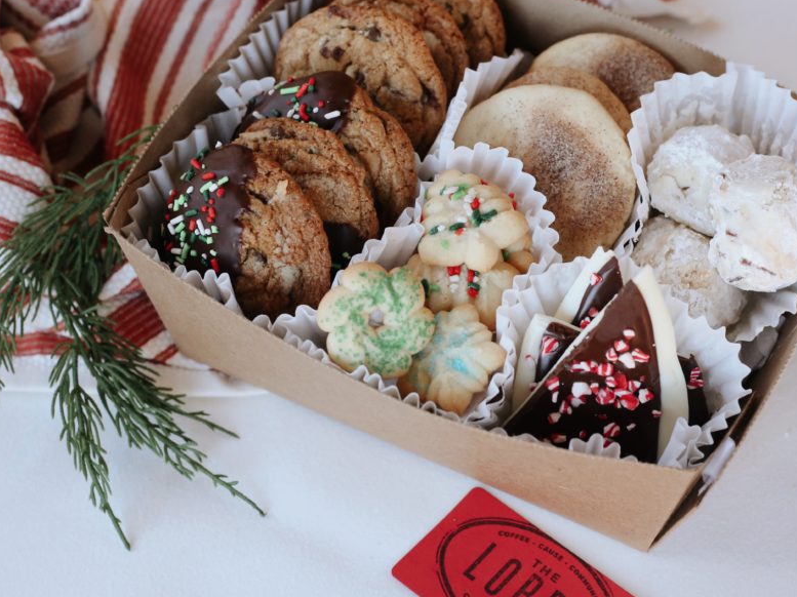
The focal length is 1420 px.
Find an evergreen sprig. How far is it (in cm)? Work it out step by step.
Location: (95, 348)
Edges: (36, 203), (127, 547)
Span in the image = sqrt((127 - 36)^2 + (547 - 203)^2) = 356 px
Actual span ≈ 14.0 cm
Depth = focal length * actual span / span in the image = 1420 * 14.0 / 356 = 55.8 cm
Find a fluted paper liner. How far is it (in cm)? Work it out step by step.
Location: (406, 248)
Edges: (360, 379), (518, 160)
Span in the image = sqrt((518 - 360)^2 + (379 - 160)^2) = 270 px
Actual span ≈ 10.5 cm
Depth = focal length * actual span / span in the image = 1420 * 10.5 / 270 = 55.2 cm
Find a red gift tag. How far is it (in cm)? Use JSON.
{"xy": [522, 591], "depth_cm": 51.5}
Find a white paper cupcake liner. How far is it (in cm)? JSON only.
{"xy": [768, 136], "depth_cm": 60.1}
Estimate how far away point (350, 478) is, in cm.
54.4
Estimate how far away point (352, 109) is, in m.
0.541
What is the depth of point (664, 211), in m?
0.568
